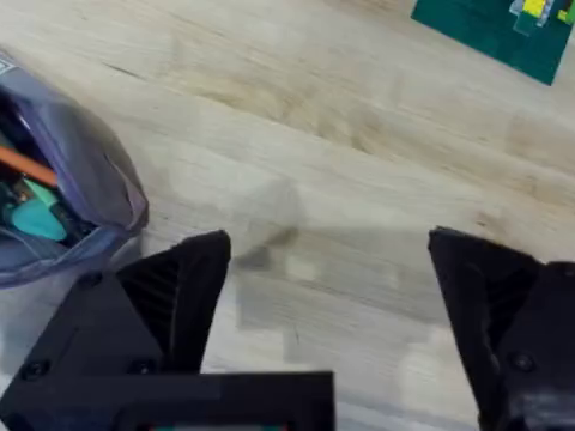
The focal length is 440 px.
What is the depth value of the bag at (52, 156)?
303 mm
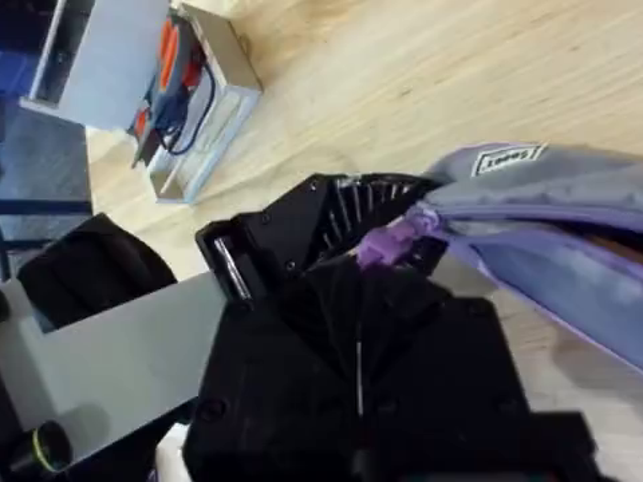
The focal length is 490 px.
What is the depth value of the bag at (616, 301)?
200 mm
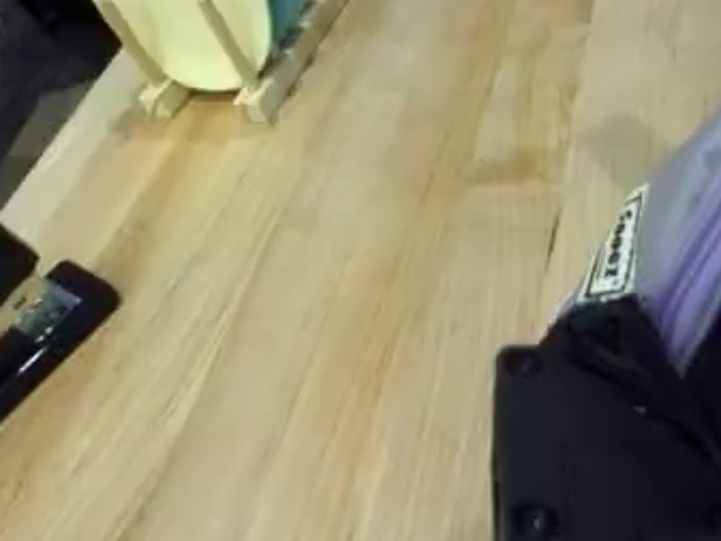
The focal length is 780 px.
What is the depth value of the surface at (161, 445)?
329 mm
